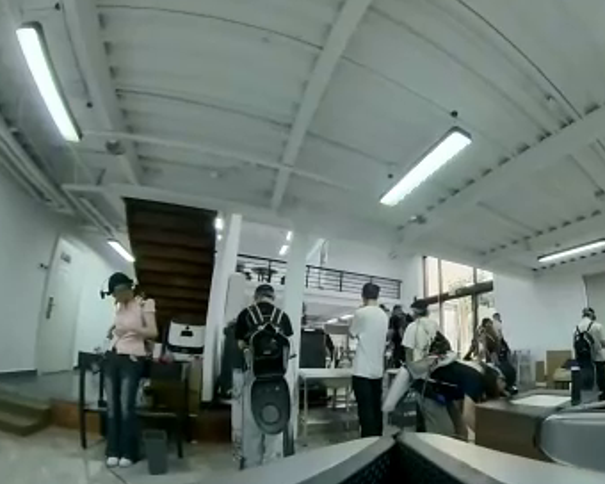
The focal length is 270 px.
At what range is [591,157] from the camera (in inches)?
64.00

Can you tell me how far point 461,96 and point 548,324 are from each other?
16.255 ft

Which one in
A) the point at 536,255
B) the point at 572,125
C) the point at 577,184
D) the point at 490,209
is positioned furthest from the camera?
the point at 536,255

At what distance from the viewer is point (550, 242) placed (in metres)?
2.979

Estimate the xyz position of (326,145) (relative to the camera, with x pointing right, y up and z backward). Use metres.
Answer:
(0.194, 0.922, -2.598)

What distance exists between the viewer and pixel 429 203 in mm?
3148

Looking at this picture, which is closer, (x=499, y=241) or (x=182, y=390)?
(x=182, y=390)

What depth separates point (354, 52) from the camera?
66.21 inches

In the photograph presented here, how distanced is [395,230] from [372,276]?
7.849 feet

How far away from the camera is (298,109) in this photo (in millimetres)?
2263

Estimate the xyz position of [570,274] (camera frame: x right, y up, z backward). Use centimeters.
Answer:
(502.7, -40.0, -344.7)

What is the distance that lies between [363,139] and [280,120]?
0.747 meters

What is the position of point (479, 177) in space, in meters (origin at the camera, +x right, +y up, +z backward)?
(1.798, 0.781, -2.453)

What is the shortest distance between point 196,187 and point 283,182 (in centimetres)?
113.0

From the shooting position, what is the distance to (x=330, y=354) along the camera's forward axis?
3584mm

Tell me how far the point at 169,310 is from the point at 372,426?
3793 millimetres

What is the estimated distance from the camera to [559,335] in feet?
11.085

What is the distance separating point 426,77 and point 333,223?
226.4cm

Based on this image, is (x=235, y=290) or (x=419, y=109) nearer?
(x=419, y=109)

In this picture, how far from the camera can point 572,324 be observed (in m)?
3.194

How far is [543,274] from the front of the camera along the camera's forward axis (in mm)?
4000

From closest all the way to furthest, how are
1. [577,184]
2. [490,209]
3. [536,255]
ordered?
[577,184], [490,209], [536,255]

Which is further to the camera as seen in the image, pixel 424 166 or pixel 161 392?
pixel 161 392
